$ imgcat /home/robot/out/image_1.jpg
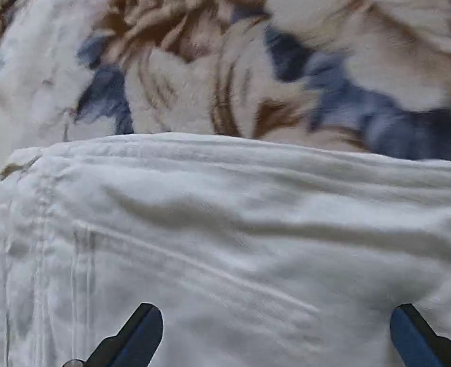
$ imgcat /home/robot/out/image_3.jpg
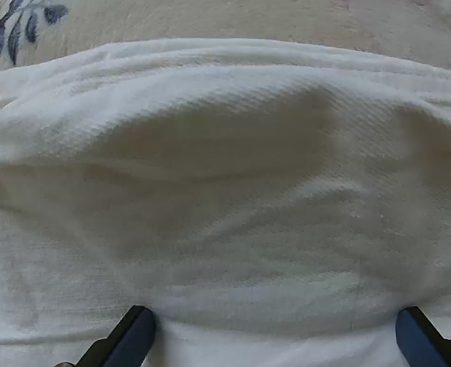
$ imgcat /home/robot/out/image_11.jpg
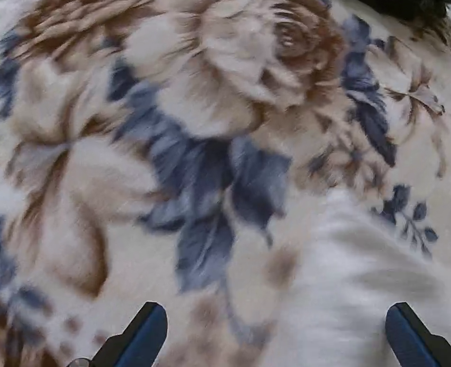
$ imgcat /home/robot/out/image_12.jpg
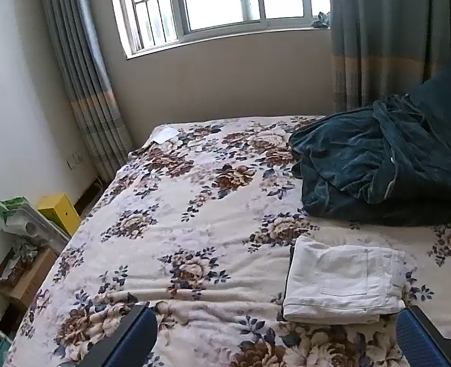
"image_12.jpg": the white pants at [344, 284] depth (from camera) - 628 millimetres
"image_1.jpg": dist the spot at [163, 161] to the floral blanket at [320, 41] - 107 millimetres
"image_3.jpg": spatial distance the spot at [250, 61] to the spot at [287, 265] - 67 millimetres
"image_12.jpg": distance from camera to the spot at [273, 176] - 1141 millimetres
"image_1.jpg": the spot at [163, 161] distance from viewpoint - 144 millimetres
